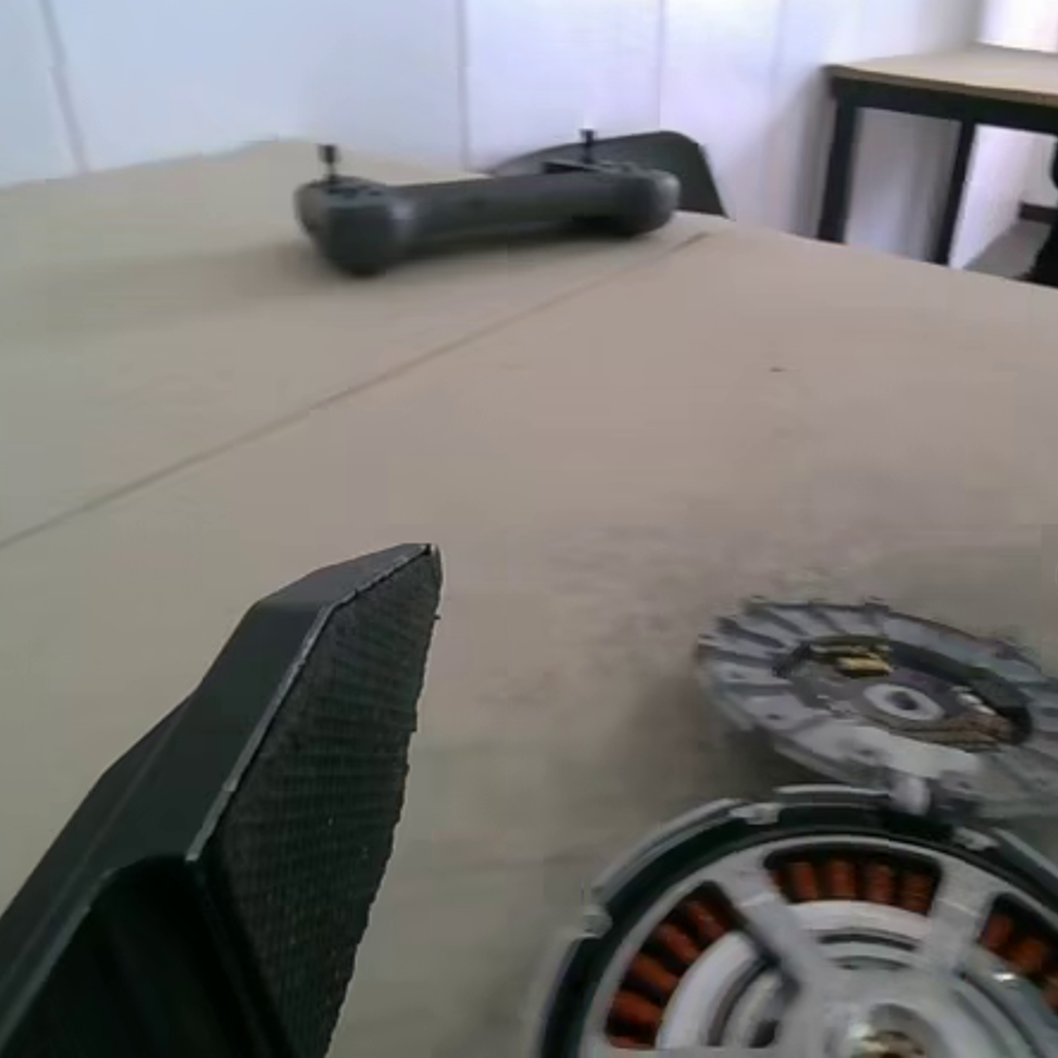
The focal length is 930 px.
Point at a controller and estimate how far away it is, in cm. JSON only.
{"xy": [365, 225], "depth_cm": 42.9}
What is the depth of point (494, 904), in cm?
16.2
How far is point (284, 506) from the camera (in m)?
0.269
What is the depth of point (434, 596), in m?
0.102
